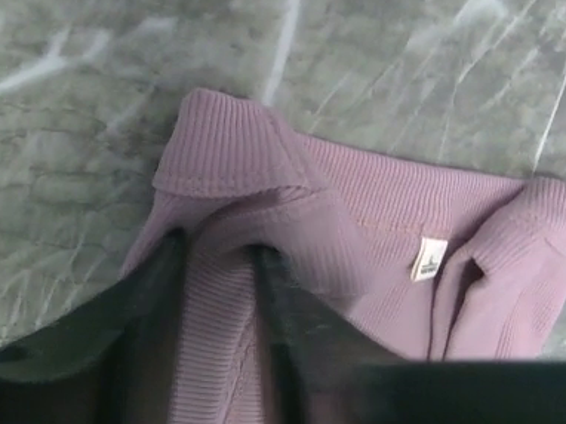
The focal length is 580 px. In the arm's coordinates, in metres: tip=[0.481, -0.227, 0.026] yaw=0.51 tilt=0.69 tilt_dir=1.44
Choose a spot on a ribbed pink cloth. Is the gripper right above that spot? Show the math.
Ribbed pink cloth: at (240, 181)
Where the gripper would land: (217, 246)
Offset right in the picture ~ 0.004 m
Offset up in the picture ~ 0.018 m
Picture right, in the arm's axes = (cos(yaw), sin(yaw)) = (cos(0.51), sin(0.51)) = (0.873, 0.488)
Picture up, in the arm's axes = (-sin(yaw), cos(yaw)) = (-0.488, 0.873)
Move = offset right * picture right + offset up * picture up = 0.004 * (0.873, 0.488) + 0.018 * (-0.488, 0.873) = (-0.005, 0.018) m
Target = tip + move = (0.481, -0.227) + (-0.005, 0.018) = (0.476, -0.209) m
Distance to move = sqrt((-0.005)**2 + 0.018**2) = 0.019 m
Lined up (within 0.02 m)? 0.019 < 0.02, so yes
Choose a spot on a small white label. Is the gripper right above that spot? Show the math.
Small white label: at (428, 260)
Where the gripper would land: (217, 246)
Offset right in the picture ~ 0.075 m
Offset up in the picture ~ -0.021 m
Picture right, in the arm's axes = (cos(yaw), sin(yaw)) = (cos(0.51), sin(0.51)) = (0.873, 0.488)
Picture up, in the arm's axes = (-sin(yaw), cos(yaw)) = (-0.488, 0.873)
Move = offset right * picture right + offset up * picture up = 0.075 * (0.873, 0.488) + (-0.021) * (-0.488, 0.873) = (0.076, 0.018) m
Target = tip + move = (0.481, -0.227) + (0.076, 0.018) = (0.557, -0.209) m
Distance to move = sqrt(0.076**2 + 0.018**2) = 0.078 m
Lined up (within 0.02 m)? 0.078 >= 0.02, so no
